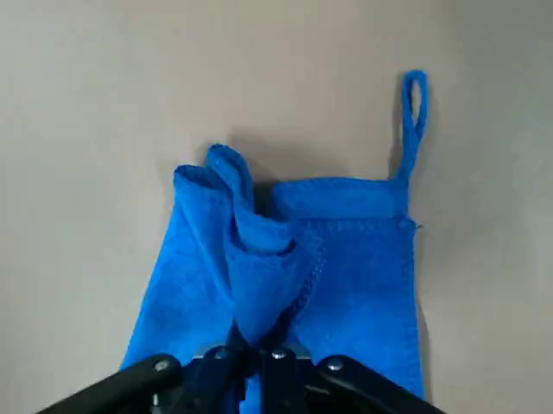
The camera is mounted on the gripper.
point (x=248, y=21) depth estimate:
146 millimeters.
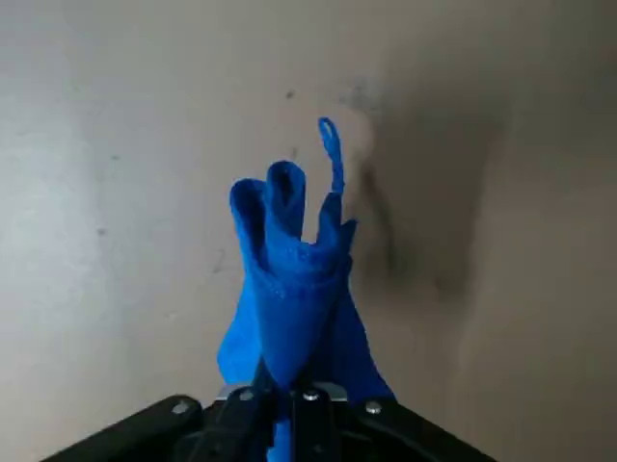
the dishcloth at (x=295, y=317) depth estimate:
129 millimeters.
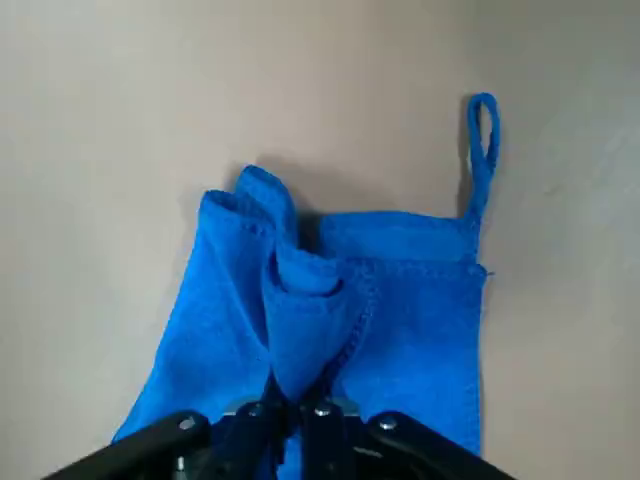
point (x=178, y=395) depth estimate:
158 millimeters.
